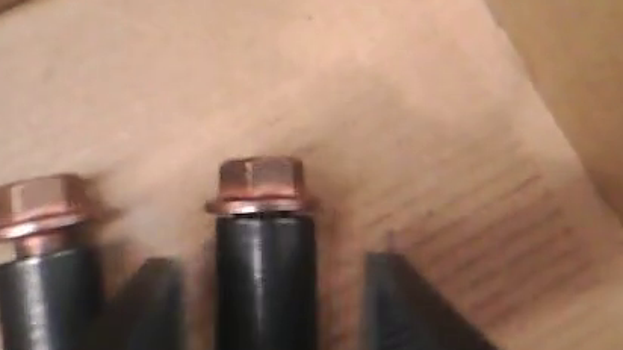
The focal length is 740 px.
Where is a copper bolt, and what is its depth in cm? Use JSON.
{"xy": [35, 212], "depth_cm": 11.4}
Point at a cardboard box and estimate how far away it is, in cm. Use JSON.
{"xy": [496, 62], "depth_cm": 13.7}
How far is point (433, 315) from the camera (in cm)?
9.3
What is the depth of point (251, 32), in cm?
13.5
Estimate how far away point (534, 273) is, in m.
0.13
